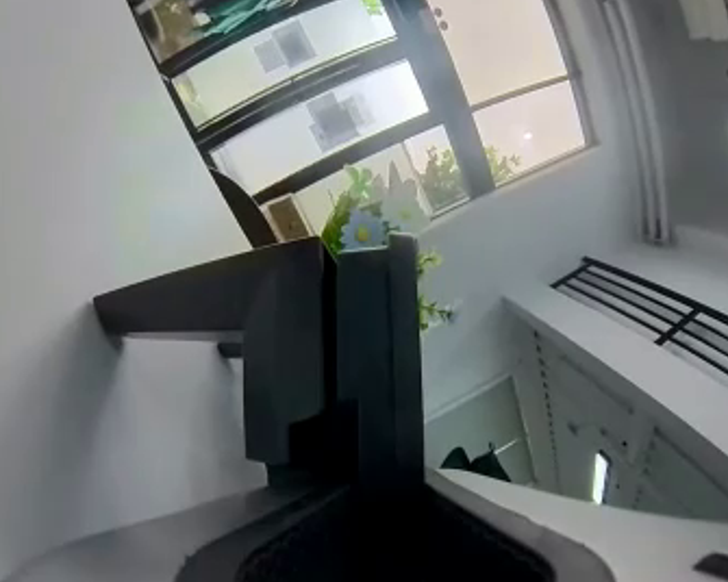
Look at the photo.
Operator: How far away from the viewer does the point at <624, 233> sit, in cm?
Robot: Roughly 368.6 centimetres.
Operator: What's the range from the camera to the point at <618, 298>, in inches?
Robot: Depth: 117.0 inches.
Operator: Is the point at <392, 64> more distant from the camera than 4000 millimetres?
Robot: No
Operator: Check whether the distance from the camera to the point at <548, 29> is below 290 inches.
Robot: Yes
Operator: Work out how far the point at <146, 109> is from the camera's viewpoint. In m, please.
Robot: 0.261 metres.
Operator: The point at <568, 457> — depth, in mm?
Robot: Close to 4169 millimetres.
